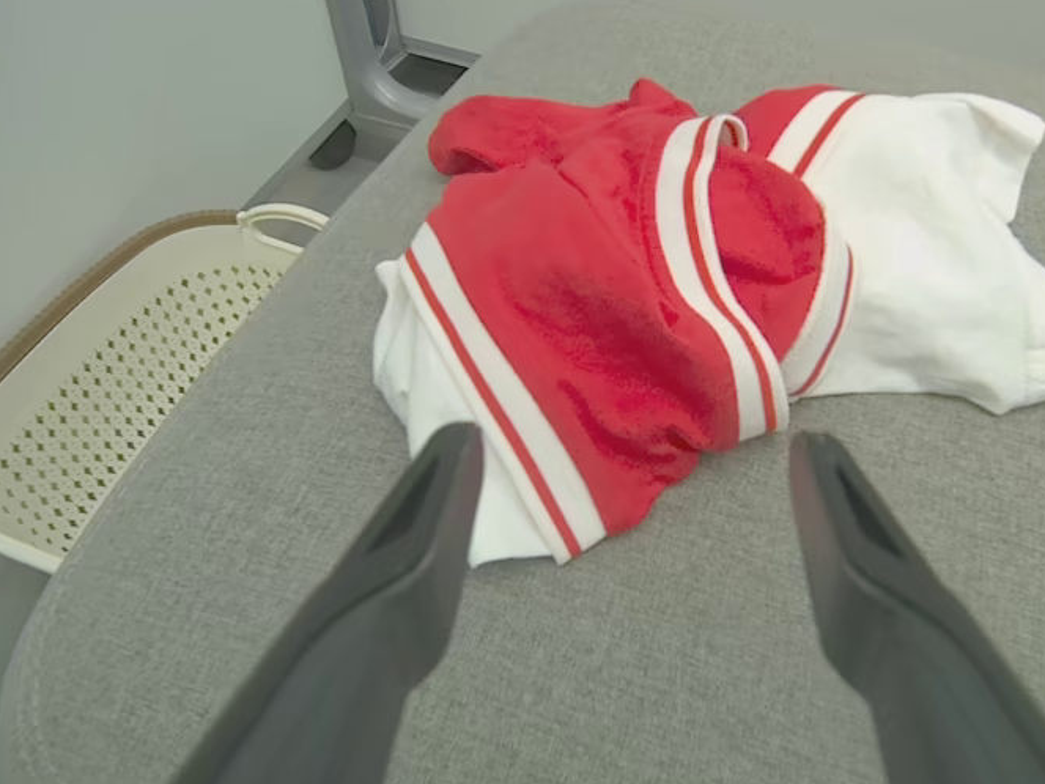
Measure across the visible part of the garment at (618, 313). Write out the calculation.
Actual span ≈ 21.9 cm
Edge pixels: (374, 353), (1022, 247)
Span in the image = sqrt((1022 - 374)^2 + (353 - 247)^2) = 657 px
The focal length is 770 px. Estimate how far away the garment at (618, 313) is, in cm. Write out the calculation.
Distance = focal length * actual span / span in the image = 770 * 21.9 / 657 = 25.7 cm
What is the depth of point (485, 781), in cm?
20.2
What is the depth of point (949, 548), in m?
0.234
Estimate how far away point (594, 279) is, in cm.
21.6
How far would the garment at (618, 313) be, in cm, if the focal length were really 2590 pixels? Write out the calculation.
Distance = focal length * actual span / span in the image = 2590 * 21.9 / 657 = 86.3 cm
